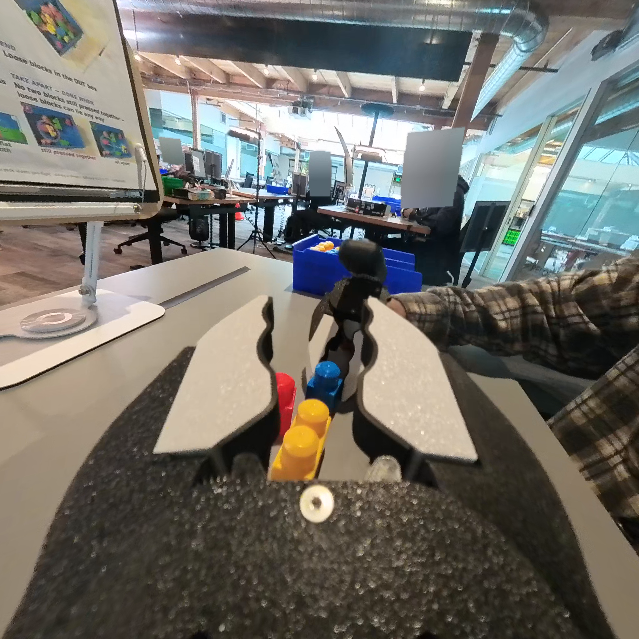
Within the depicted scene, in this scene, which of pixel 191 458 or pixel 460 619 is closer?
pixel 460 619

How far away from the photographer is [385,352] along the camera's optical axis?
92 millimetres

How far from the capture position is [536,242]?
343.5cm

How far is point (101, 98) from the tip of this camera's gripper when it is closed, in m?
0.41

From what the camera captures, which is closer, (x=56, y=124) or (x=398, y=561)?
(x=398, y=561)

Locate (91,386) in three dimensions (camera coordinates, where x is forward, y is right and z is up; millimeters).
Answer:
(280, -239, -70)

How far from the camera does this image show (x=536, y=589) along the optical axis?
0.04 m

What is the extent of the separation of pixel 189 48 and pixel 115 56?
5.56 metres

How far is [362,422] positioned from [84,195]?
16.44 inches

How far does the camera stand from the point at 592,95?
2.84 m

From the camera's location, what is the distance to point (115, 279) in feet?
1.72

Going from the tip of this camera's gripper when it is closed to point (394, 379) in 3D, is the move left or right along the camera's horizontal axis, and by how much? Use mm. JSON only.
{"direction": "right", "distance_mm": 24}

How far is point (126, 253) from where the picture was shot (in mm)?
2902

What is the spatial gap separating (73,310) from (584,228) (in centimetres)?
395.1

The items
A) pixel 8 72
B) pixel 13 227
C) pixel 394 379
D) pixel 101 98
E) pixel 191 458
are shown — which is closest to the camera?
pixel 191 458

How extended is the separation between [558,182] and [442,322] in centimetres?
410.8

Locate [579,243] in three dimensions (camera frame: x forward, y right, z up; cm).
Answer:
(275.8, 267.9, 78.6)

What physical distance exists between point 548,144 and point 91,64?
5362mm

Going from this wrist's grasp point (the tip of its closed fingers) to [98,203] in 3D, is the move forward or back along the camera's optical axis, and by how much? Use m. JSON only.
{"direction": "forward", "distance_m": 0.188}

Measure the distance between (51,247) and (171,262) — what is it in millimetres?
3118

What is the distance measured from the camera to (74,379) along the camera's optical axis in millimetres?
285

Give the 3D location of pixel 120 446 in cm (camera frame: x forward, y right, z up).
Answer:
(6.2, -4.6, -2.9)

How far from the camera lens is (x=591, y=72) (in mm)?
2999

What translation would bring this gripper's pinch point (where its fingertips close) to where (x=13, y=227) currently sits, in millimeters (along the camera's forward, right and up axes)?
(2925, -3498, 1040)

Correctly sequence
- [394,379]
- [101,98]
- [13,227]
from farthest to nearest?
[13,227] → [101,98] → [394,379]

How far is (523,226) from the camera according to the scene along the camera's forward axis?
3.92 m

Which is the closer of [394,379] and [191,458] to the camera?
[191,458]
